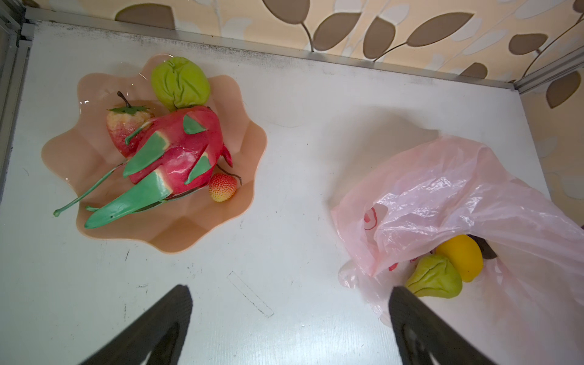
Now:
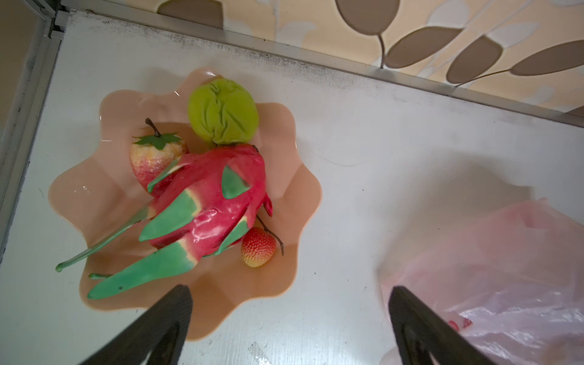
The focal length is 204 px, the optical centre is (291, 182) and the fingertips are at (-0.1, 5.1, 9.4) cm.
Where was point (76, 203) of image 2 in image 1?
[65, 162]
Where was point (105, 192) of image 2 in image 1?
[88, 157]
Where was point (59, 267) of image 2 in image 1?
[56, 212]
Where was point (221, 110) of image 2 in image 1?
[178, 78]
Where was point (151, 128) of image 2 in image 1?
[122, 101]
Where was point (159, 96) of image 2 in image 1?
[126, 78]
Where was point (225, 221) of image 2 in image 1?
[190, 155]
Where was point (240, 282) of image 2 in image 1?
[210, 215]
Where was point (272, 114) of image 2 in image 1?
[221, 84]
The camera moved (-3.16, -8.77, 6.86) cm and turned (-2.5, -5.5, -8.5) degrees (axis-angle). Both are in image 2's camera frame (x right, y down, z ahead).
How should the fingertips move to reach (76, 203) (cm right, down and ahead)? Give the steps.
Match in image 1: (65, 162)
Lens distortion: small
With the camera's turn undone = (65, 162) rotated by (2.5, 5.5, 8.5) degrees = (108, 126)
Parallax in y = 126 - 203 = -77 px
Pixels from centre = 126 - 182 = -56 px
Depth = (focal length * move down - pixels from centre * move ahead) / parallax = (204 * (-8.77) - (-56) * 6.86) / (-77) = (-1789.08 - (-384.16)) / (-77) = -1404.92 / (-77) = 18.2 cm
Right of the camera = (x - centre x) * depth / focal length = (76 - 291) * 18.2 / 204 = -19.2 cm
Down from the camera = (y - centre y) * depth / focal length = (203 - 182) * 18.2 / 204 = 1.9 cm
From the fingertips = (right, down, depth) - fingertips = (-19.2, 1.9, 18.2) - (-0.1, 5.1, 9.4) = (-19.1, -3.2, 8.8) cm
Between the fingers? no
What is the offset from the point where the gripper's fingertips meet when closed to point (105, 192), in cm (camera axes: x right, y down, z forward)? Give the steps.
Match in image 1: (88, 157)
Lens distortion: small
With the camera's turn undone = (88, 157) rotated by (2.5, 5.5, 8.5) degrees = (128, 124)
Parallax in y = 124 - 192 = -68 px
Pixels from centre = 124 - 182 = -58 px
Depth = (focal length * move down - pixels from centre * move ahead) / parallax = (204 * (-8.77) - (-58) * 6.86) / (-68) = (-1789.08 - (-397.88)) / (-68) = -1391.2 / (-68) = 20.5 cm
Right of the camera = (x - centre x) * depth / focal length = (105 - 291) * 20.5 / 204 = -18.7 cm
Down from the camera = (y - centre y) * depth / focal length = (192 - 182) * 20.5 / 204 = 1.0 cm
From the fingertips = (right, down, depth) - fingertips = (-18.7, 1.0, 20.5) - (-0.1, 5.1, 9.4) = (-18.6, -4.1, 11.1) cm
Between the fingers? no
